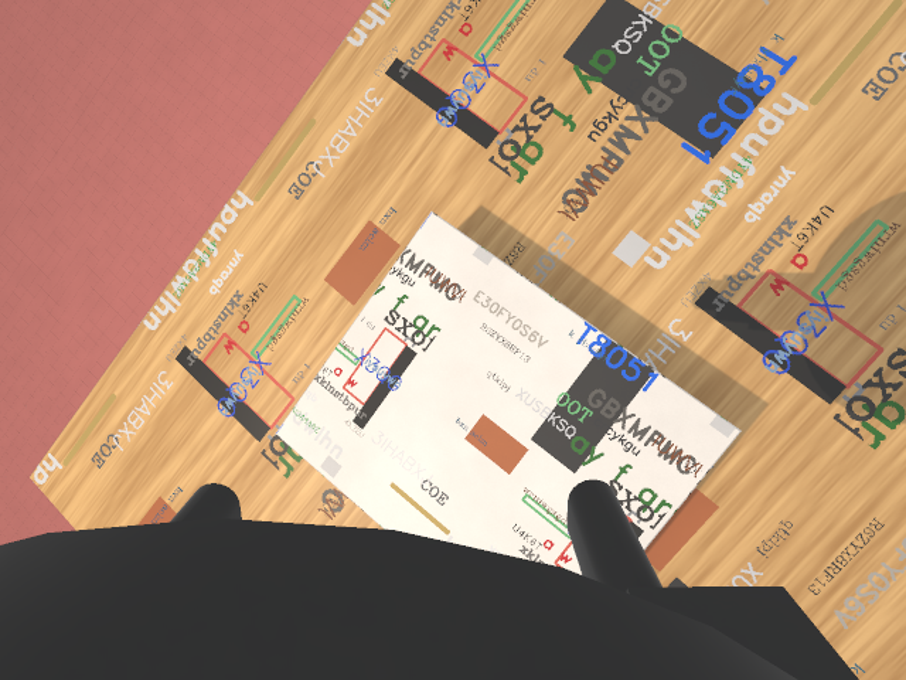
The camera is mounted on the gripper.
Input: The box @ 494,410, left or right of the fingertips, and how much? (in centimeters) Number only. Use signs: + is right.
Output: 3.0
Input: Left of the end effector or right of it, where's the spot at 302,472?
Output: left
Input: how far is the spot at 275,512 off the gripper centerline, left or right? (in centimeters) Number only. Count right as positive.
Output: -11.8
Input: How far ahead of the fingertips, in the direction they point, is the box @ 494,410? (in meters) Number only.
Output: 0.195
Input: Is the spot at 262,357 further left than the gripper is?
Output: Yes
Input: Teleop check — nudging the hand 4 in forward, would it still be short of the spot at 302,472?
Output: Yes
